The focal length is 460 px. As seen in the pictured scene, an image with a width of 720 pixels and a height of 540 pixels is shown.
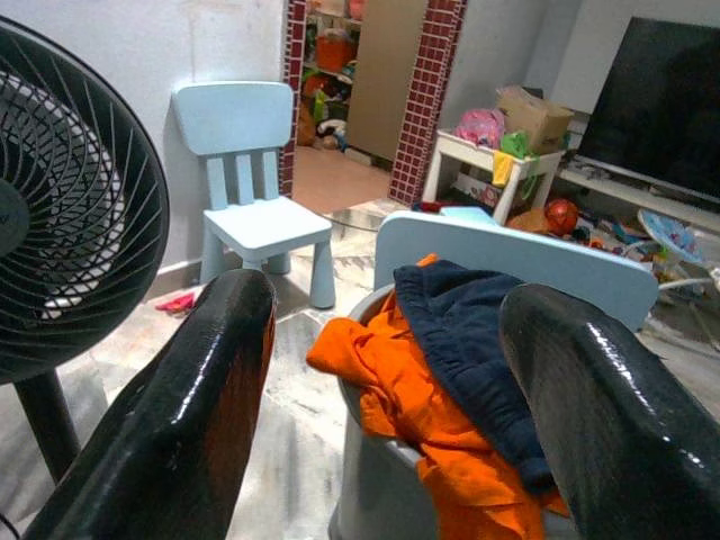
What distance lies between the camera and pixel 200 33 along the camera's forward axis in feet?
3.879

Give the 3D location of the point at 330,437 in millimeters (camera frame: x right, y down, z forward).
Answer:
(-76, 397, 1067)

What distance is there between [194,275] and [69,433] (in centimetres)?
90.9

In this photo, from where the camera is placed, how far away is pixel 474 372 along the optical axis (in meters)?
0.371

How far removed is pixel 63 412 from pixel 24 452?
0.498 m

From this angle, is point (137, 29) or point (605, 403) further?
point (137, 29)

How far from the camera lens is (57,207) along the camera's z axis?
1.152ft

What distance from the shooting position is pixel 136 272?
0.399 meters

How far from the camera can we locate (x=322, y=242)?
136.8 cm

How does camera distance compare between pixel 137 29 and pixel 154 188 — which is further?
pixel 137 29

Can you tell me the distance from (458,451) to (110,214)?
0.342 meters

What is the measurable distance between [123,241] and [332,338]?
0.199 m

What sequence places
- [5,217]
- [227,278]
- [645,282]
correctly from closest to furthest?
[227,278], [5,217], [645,282]

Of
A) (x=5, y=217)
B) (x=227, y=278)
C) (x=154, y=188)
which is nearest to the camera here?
(x=227, y=278)

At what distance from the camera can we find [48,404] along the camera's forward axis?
53.5cm

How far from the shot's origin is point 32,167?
0.333 meters

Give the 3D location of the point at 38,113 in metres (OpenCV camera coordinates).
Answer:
(-0.235, -0.113, 0.329)

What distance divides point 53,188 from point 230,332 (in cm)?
35.6

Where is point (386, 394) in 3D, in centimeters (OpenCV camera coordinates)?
(2.0, 10.4, 37.5)

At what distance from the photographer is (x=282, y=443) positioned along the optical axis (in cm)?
103.2

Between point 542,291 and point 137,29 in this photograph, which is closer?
point 542,291

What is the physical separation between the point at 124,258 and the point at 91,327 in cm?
6.4

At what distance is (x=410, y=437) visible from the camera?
0.361 metres
